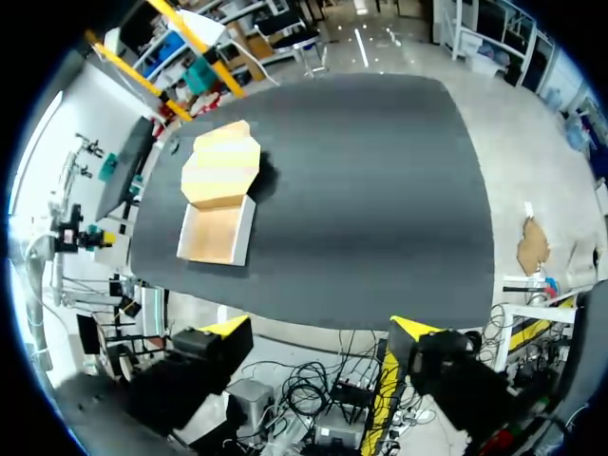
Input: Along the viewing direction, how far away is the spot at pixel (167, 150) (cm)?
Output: 64.3 centimetres
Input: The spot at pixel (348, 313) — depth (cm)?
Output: 32.7 centimetres
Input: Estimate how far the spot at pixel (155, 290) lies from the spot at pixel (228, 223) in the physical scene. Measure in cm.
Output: 155.5 centimetres
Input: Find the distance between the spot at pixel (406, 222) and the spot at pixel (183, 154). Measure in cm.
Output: 77.8 centimetres
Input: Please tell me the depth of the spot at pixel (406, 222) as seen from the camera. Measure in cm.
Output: 33.1 centimetres
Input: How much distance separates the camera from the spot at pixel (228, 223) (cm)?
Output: 42.8 centimetres
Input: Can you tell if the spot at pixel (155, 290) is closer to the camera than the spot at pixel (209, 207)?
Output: no
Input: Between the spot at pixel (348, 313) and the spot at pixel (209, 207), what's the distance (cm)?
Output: 40.6 centimetres
